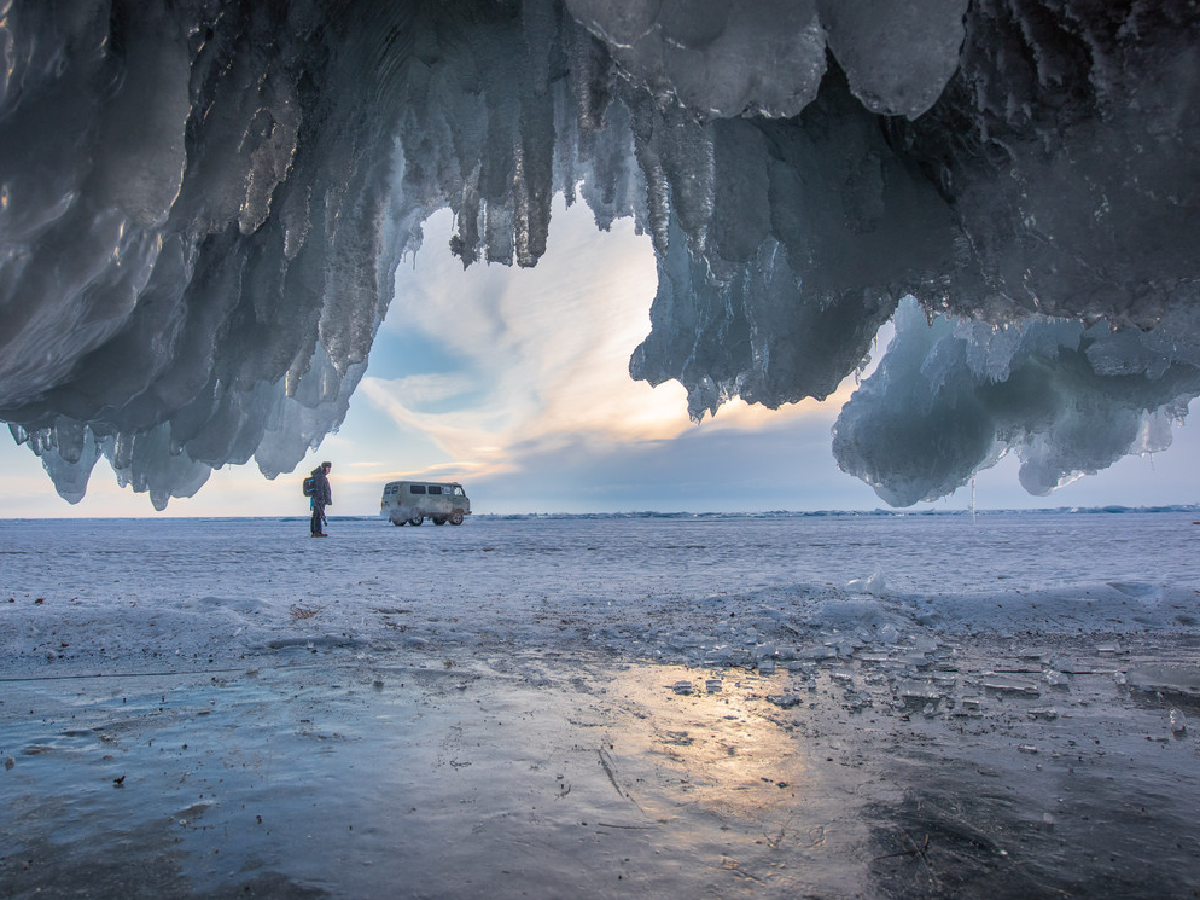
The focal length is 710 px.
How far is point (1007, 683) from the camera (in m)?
3.459
